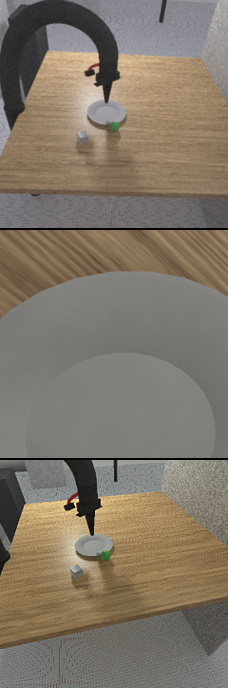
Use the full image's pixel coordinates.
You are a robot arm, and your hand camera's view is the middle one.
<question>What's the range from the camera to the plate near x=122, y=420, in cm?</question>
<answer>The plate near x=122, y=420 sits about 17.3 cm away.</answer>
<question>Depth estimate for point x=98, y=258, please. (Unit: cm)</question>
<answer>15.5 cm.</answer>
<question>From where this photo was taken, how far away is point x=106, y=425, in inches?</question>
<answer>I'd estimate 6.8 in.</answer>
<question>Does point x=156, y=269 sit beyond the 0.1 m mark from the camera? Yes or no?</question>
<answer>Yes.</answer>
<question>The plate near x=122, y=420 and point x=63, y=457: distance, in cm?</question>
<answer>Roughly 3.8 cm.</answer>
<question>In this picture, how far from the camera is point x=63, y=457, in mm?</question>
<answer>Its depth is about 175 mm.</answer>
